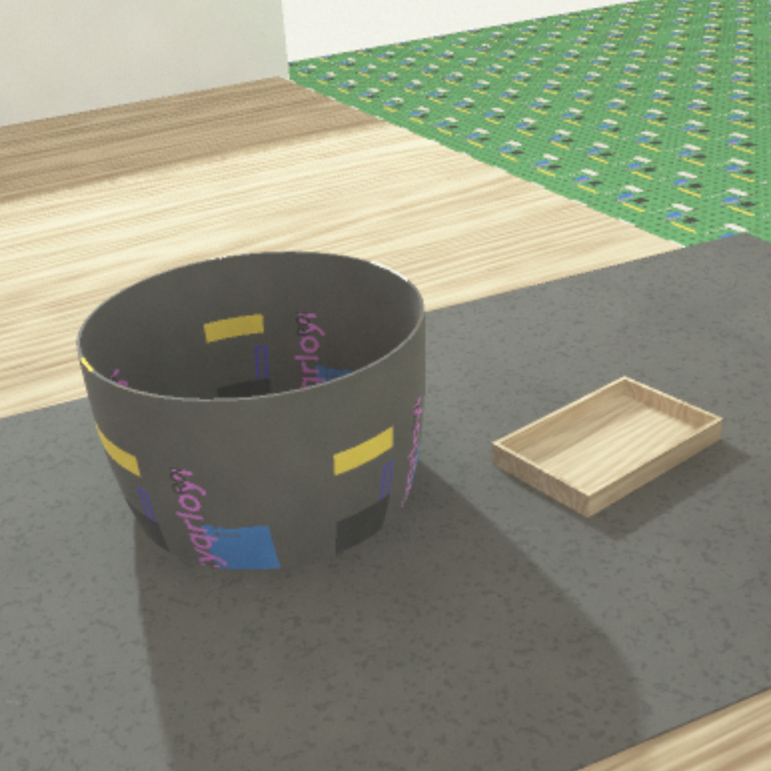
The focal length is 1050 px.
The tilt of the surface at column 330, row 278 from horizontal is 89 degrees.
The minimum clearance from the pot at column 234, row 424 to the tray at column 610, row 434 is 30 millimetres.
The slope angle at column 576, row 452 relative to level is 0 degrees.
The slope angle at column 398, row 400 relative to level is 88 degrees.
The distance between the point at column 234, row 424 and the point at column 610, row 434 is 175 millimetres.
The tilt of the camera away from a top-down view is 61 degrees.
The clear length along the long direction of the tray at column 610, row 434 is 76 millimetres.
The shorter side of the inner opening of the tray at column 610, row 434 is 47 millimetres.
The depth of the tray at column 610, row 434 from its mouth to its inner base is 8 millimetres.
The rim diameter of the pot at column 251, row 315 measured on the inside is 125 millimetres.
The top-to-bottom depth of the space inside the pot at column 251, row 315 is 70 millimetres.
